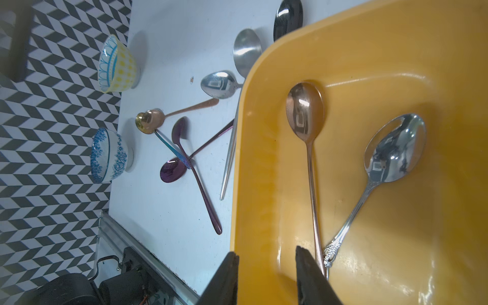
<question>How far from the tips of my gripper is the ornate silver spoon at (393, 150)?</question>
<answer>11.9 cm</answer>
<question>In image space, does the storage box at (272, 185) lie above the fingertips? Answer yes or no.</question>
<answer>yes</answer>
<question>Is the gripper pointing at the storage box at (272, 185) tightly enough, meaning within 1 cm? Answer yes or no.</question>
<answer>no</answer>
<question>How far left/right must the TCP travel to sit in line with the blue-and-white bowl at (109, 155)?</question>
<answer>31.2 cm left</answer>
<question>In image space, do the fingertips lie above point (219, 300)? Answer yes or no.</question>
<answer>yes</answer>
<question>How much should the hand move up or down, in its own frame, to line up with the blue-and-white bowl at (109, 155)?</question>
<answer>6.4 cm down</answer>
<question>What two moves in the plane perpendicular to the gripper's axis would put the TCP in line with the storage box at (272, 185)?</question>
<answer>1.6 cm right, 2.1 cm down</answer>
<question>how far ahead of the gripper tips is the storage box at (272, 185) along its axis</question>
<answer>9.6 cm</answer>
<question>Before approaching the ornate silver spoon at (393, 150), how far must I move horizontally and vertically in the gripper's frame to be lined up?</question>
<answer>9.9 cm right, 3.7 cm up</answer>
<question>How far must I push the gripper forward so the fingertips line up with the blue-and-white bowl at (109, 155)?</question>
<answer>25.6 cm</answer>
